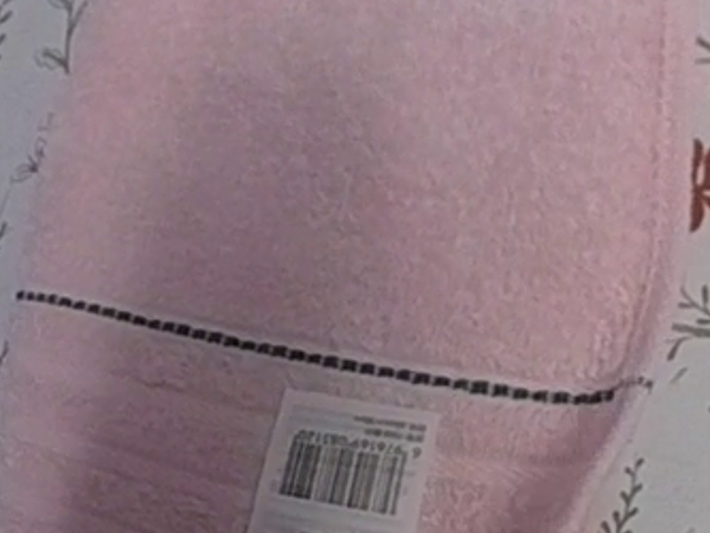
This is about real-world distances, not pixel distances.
<question>What distance is there between pixel (x=606, y=92) and pixel (x=67, y=325)?</question>
<answer>About 13.8cm, straight-line.</answer>
<question>Between pixel (x=293, y=105) and pixel (x=606, y=92), what's closest to the camera?</question>
<answer>The nearer one is pixel (x=606, y=92).</answer>
<question>How far off is pixel (x=523, y=146) from whoever took this picture?</question>
<answer>About 13.8cm.</answer>
<question>How far is pixel (x=67, y=325) beyond pixel (x=421, y=282) as seen from the camera?</question>
<answer>It's 3.4cm deeper.</answer>
<question>Give the depth of pixel (x=137, y=367) relative to the camera.</question>
<answer>Depth: 16.4cm.</answer>
